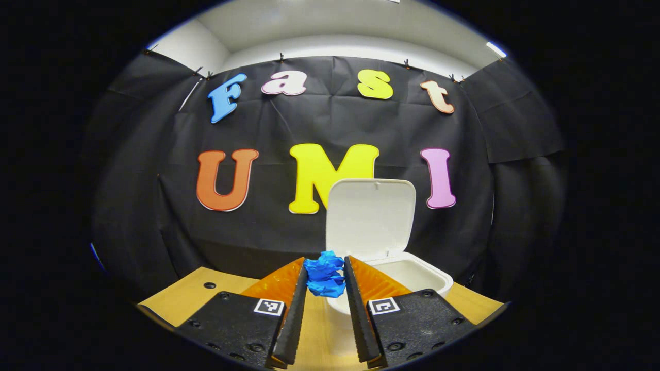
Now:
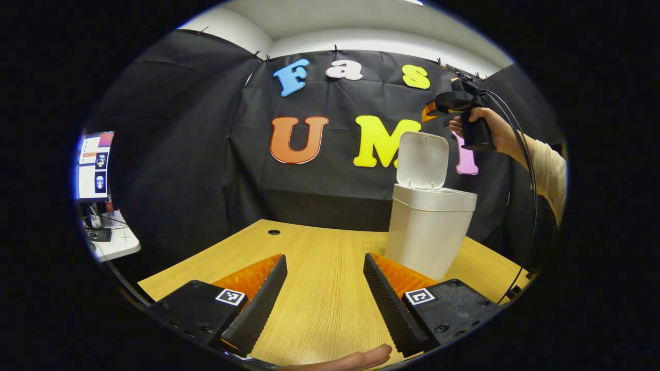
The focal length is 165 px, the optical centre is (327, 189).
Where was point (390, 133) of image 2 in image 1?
[336, 166]
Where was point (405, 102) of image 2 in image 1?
[358, 119]
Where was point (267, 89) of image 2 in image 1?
[200, 114]
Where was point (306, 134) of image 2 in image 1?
[232, 173]
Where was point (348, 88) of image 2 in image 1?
[286, 107]
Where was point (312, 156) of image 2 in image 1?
[239, 202]
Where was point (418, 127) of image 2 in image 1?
[376, 152]
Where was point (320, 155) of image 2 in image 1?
[250, 200]
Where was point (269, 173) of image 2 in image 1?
[197, 221]
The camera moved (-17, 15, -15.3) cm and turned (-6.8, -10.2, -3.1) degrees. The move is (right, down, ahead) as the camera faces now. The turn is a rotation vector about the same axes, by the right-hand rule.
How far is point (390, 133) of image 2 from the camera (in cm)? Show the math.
Same point in image 1: (336, 166)
Lens distortion: too large to triangulate
Estimated depth ≈ 78.3 cm
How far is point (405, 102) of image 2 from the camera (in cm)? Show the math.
Same point in image 1: (358, 119)
Lens distortion: too large to triangulate
Estimated depth ≈ 77.1 cm
